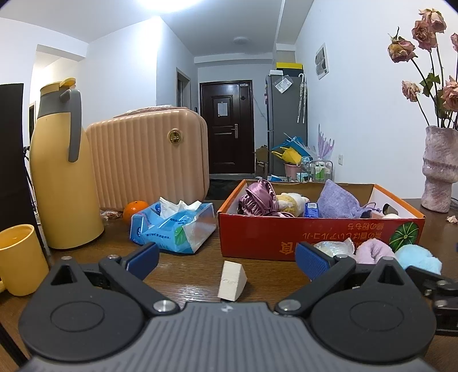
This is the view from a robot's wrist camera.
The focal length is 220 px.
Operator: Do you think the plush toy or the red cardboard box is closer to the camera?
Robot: The red cardboard box.
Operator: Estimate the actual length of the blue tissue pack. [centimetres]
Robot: 15.1 centimeters.
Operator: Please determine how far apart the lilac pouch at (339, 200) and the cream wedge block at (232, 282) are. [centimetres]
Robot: 23.9 centimeters.
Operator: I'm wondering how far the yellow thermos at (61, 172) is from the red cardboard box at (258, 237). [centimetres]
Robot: 33.4 centimeters.
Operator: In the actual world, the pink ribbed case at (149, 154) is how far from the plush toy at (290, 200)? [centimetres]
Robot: 30.3 centimeters.
